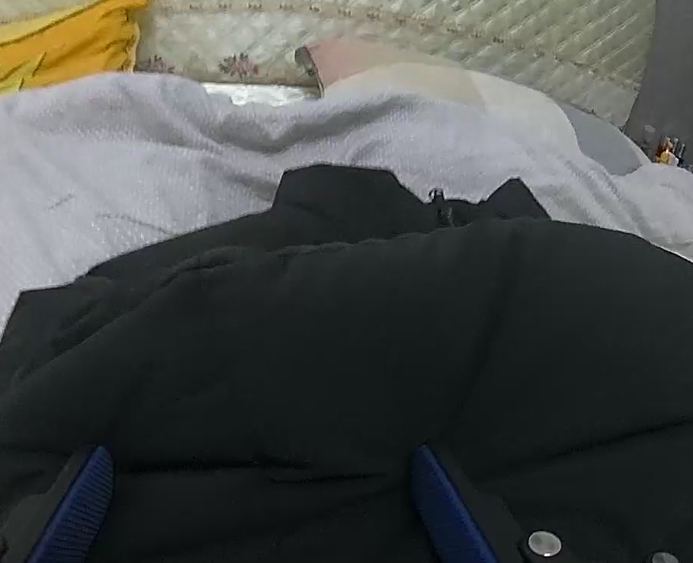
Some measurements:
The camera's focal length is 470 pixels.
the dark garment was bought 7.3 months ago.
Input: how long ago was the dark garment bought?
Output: it was bought 7.3 months ago.
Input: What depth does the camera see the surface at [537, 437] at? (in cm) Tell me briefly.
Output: I'd estimate 12.2 cm.
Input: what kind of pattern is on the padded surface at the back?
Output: diamond quilting with small flowers
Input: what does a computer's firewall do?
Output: it filters network traffic to block connections that aren't allowed.
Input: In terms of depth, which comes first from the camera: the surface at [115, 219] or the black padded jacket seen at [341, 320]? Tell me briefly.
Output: I'd say the black padded jacket seen at [341, 320].
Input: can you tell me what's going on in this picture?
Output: a dark padded garment is spread out on a white textured cover, with two blue-padded gripper fingers reaching in from the bottom.
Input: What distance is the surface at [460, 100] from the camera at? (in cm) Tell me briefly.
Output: 60.0 cm or so.
